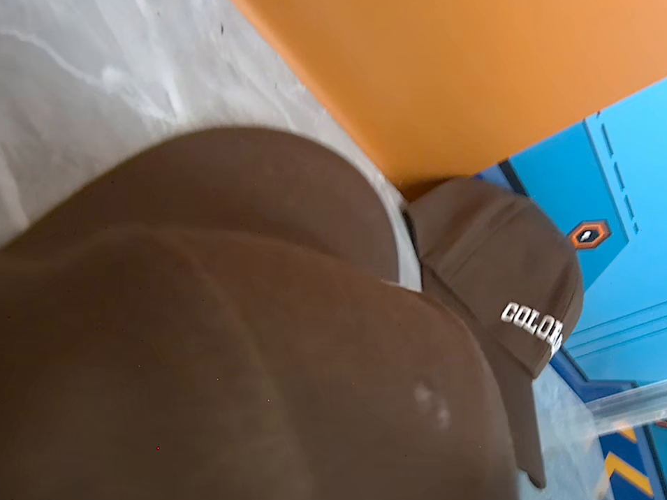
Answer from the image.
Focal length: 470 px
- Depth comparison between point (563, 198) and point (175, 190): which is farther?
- Point (563, 198)
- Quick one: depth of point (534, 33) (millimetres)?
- 290 mm
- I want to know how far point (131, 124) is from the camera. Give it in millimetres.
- 190 mm
